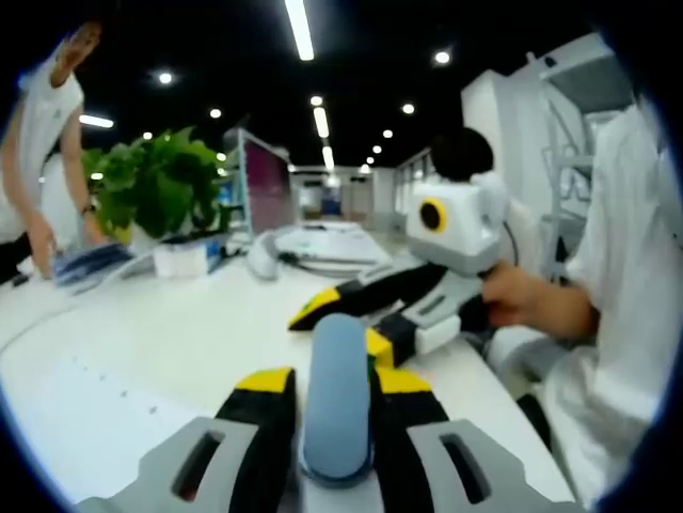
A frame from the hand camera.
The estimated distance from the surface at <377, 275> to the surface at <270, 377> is 12.9 centimeters.
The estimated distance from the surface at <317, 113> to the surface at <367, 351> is 451.7 centimeters.
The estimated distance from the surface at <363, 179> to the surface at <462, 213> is 617.6 centimeters.
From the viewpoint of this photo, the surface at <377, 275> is 19.5 centimeters away.
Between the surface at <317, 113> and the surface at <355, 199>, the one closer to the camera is the surface at <317, 113>.
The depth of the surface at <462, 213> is 14.2 centimeters.
